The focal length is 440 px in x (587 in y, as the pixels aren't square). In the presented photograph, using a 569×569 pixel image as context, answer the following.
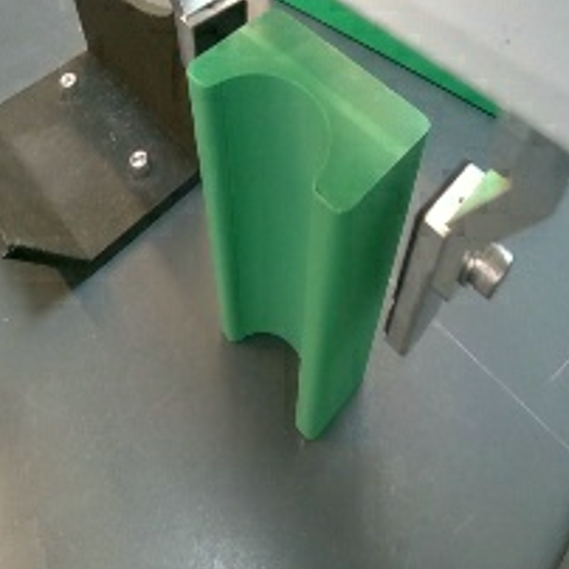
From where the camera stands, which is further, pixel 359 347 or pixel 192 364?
pixel 192 364

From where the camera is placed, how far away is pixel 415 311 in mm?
124

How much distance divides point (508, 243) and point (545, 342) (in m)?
0.045

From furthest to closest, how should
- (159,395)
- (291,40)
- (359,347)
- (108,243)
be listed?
(108,243) → (159,395) → (359,347) → (291,40)

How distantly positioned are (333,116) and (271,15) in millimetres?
39

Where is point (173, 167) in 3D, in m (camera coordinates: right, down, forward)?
(-0.060, -0.048, 0.241)

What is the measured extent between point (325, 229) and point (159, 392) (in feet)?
0.371

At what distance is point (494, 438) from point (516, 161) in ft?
0.390

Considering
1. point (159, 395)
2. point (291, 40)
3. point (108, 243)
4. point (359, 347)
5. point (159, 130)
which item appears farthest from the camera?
point (159, 130)

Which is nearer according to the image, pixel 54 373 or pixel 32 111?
pixel 54 373

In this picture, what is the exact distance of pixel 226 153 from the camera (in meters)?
0.136

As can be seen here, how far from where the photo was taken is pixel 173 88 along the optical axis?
0.225m

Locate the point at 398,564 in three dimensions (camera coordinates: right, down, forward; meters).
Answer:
(0.042, 0.077, 0.158)

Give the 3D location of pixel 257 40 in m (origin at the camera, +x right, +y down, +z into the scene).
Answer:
(-0.008, -0.053, 0.129)

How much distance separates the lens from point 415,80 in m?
0.290

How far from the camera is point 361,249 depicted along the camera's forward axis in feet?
0.381

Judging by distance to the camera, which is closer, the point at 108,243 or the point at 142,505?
the point at 142,505

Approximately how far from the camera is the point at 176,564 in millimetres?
156

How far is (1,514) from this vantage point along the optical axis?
16.3cm

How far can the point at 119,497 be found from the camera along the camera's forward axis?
167mm

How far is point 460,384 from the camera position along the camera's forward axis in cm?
19.2

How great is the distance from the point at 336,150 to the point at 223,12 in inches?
2.62
